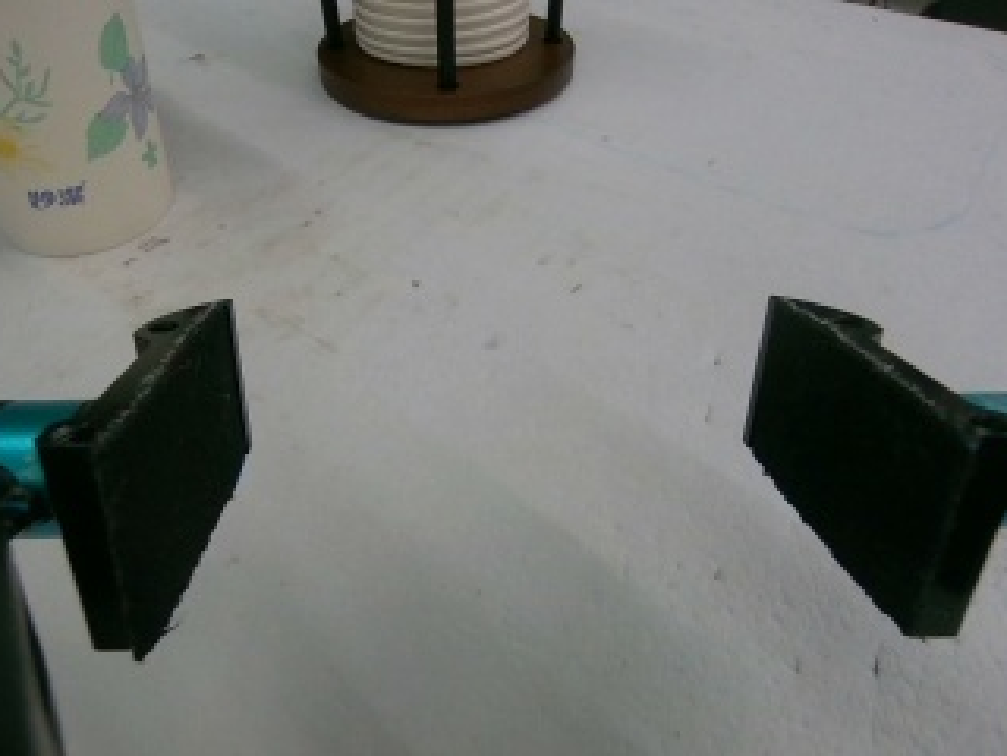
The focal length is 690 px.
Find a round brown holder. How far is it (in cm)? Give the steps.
Pixel: (385, 89)
Opposite edges: (323, 75), (571, 67)
Apparent size = √((571 - 323)² + (75 - 67)²) = 248 px
True size ≈ 9.7 cm
Distance = focal length · true size / apparent size = 690 · 9.7 / 248 = 27.0 cm
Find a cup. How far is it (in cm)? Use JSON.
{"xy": [20, 70], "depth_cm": 16.5}
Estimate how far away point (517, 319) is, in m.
0.178
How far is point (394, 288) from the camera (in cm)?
18.8
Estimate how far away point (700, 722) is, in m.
0.110
